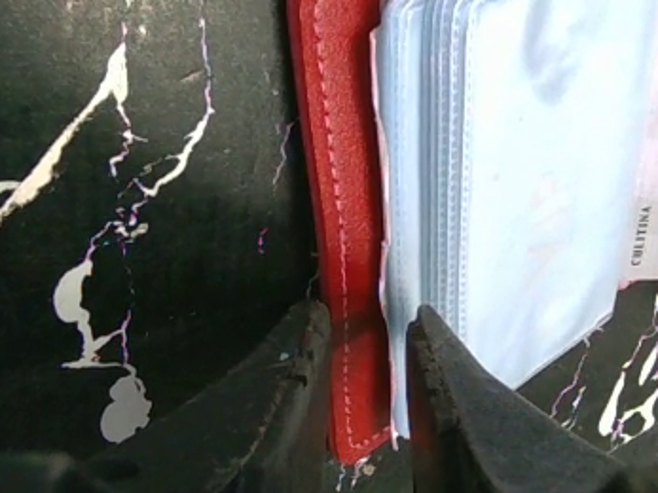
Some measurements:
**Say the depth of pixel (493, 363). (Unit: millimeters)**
167 millimeters.

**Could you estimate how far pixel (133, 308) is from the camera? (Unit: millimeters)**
126 millimeters.

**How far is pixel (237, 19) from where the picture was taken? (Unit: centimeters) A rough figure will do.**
11 centimeters.

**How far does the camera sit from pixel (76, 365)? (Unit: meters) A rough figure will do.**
0.13 meters.

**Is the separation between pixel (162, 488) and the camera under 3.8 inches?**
Yes.

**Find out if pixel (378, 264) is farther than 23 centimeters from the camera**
No.

